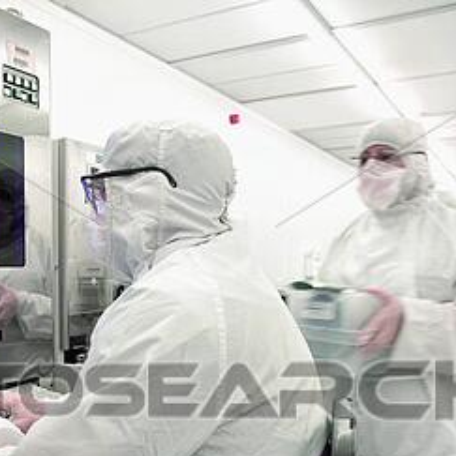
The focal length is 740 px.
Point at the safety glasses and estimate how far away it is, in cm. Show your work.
Pixel: (100, 184)
Edges: (85, 192), (167, 171)
Apparent span = √((167 − 85)² + (192 − 171)²) = 85 px
True span ≈ 14.7 cm
Distance = focal length × true span ÷ apparent span = 740 × 14.7 ÷ 85 = 128.0 cm
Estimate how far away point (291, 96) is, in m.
1.435
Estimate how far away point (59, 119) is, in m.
2.201
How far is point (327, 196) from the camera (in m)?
1.301
